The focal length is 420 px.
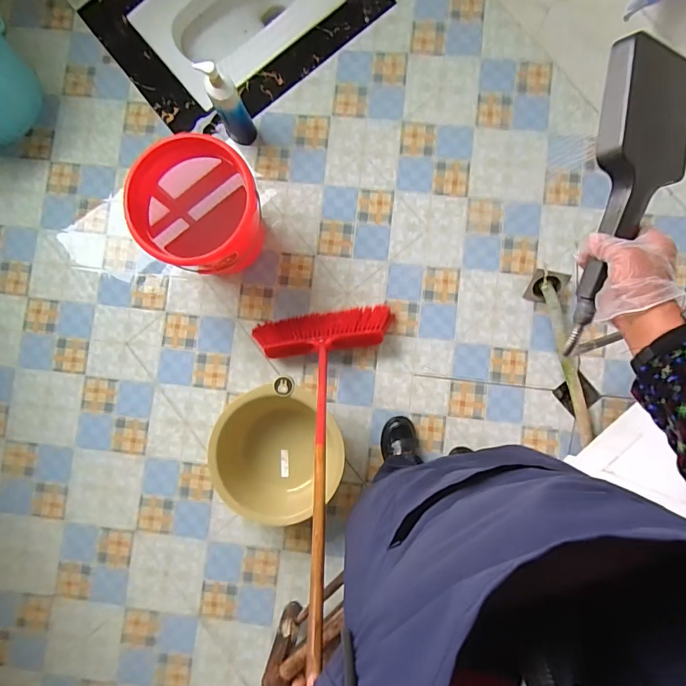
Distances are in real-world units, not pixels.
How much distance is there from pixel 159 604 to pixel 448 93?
5.554 feet

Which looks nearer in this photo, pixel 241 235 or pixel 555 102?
pixel 241 235

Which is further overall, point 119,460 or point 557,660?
point 119,460

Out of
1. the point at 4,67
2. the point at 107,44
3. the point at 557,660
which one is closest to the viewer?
the point at 557,660

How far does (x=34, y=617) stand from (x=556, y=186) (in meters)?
1.94

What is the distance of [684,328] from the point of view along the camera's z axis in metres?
0.36

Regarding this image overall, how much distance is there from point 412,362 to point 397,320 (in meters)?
0.13

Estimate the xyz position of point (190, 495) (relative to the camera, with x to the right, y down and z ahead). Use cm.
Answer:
(-43.9, 43.7, 121.8)

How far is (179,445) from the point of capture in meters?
1.23

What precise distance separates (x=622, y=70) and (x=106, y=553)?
152.0 centimetres

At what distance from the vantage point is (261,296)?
1.25 metres

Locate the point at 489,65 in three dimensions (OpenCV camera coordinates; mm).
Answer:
(432, -819, 1252)

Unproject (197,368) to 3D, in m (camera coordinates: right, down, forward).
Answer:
(-0.423, 0.074, 1.234)

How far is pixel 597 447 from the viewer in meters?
1.09

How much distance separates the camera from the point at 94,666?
122.3 centimetres

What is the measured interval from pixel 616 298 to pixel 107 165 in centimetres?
137.5

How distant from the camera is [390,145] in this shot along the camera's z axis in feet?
4.10

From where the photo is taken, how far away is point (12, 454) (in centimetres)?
127.0

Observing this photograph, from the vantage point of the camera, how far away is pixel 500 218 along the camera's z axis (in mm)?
1204

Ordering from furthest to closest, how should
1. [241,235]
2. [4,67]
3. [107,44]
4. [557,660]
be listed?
1. [107,44]
2. [4,67]
3. [241,235]
4. [557,660]

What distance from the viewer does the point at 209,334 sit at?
124.1cm

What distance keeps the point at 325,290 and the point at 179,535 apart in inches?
32.14

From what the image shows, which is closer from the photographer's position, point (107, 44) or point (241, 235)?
point (241, 235)
